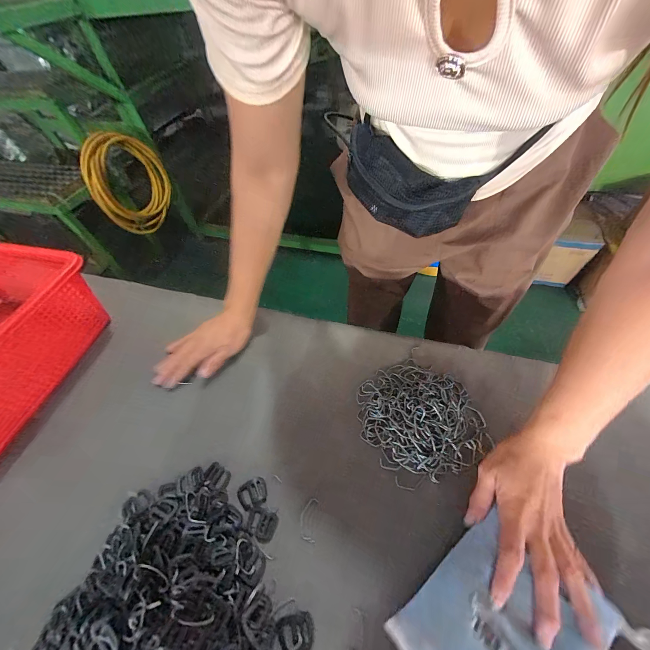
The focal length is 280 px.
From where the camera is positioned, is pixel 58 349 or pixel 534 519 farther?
pixel 58 349

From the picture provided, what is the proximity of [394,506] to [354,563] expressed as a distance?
0.224ft

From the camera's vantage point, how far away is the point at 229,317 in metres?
0.42

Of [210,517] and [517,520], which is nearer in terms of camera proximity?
[517,520]

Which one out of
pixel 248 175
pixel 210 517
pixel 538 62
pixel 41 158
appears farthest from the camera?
pixel 41 158

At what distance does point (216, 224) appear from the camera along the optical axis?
1655mm

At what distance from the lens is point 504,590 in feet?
0.78

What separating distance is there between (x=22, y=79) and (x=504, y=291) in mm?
2090

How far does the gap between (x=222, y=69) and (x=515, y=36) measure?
21.6cm

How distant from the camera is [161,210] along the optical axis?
136.0cm

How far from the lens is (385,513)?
30.6cm

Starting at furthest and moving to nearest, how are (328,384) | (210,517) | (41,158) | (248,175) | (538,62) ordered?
(41,158), (328,384), (248,175), (210,517), (538,62)

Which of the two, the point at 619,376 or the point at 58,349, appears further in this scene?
the point at 58,349

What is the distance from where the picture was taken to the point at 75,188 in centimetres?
109.4

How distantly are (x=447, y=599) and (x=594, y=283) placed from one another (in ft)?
4.51

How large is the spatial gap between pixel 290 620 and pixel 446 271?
1.873ft

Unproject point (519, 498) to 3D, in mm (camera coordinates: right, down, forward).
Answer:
(190, 169, 269)

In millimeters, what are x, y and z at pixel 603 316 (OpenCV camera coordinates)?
(257, -7, 254)

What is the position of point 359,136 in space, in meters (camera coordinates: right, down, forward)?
(0.046, -0.250, 0.366)

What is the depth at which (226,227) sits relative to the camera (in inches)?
66.97

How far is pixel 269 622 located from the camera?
260 mm

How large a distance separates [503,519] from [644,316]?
218 mm

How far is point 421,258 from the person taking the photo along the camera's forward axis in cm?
52.2
